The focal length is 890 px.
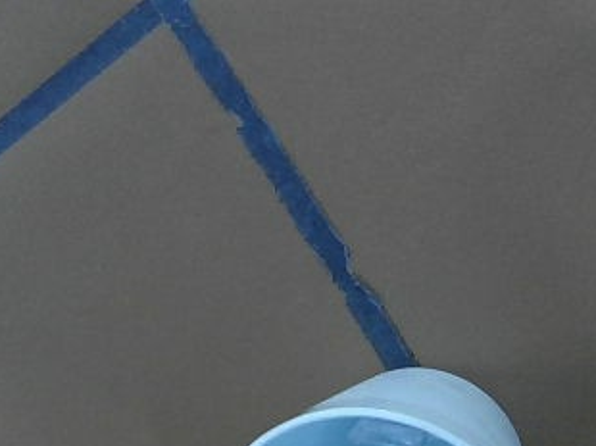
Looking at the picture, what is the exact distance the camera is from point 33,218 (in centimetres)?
29.7

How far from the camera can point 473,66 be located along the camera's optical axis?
255mm

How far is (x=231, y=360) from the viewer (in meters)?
0.28

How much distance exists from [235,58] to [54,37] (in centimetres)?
6.4

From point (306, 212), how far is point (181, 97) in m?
0.05

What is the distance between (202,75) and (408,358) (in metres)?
0.11

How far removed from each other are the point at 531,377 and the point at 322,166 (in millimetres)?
86

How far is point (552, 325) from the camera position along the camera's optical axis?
25.5 cm

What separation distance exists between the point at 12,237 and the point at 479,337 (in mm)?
158

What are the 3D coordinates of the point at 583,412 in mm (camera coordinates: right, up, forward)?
(80, -53, 254)

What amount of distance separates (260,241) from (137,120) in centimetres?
5.6

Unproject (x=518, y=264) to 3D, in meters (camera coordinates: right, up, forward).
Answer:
(0.062, -0.012, 0.256)

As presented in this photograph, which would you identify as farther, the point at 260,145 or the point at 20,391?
the point at 20,391

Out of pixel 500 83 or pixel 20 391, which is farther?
pixel 20 391

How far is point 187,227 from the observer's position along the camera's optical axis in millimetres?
282

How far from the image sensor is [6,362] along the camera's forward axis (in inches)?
11.98

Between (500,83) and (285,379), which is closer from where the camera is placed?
(500,83)

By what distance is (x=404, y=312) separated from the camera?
26.6 cm

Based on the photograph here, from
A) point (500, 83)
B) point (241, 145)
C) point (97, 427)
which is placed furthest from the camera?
point (97, 427)

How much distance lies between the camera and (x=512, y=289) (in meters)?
0.26

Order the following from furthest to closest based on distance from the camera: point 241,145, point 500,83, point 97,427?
point 97,427, point 241,145, point 500,83

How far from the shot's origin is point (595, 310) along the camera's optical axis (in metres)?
0.25

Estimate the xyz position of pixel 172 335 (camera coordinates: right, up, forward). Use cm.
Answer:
(-4.1, -3.7, 28.6)
